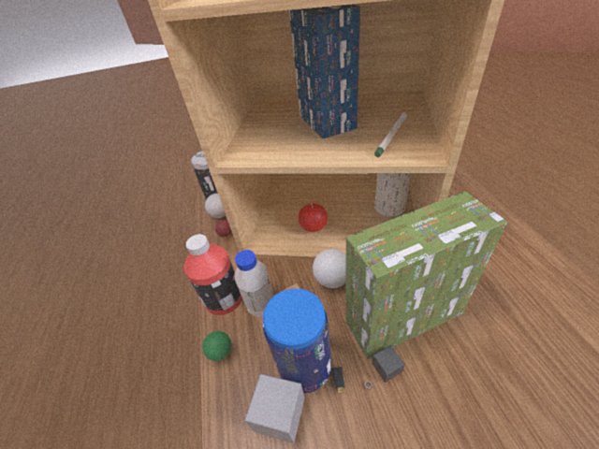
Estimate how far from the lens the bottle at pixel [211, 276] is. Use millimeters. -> That's 466 millimetres.
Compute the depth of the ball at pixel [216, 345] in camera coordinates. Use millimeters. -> Roughly 455 millimetres.
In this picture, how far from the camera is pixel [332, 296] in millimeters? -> Looks like 539 millimetres.
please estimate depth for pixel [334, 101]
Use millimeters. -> Looks like 469 millimetres.
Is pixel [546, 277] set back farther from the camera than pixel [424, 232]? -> yes
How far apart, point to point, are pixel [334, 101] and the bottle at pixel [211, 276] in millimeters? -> About 318 millimetres apart.
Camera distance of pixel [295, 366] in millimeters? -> Somewhere near 365 millimetres.
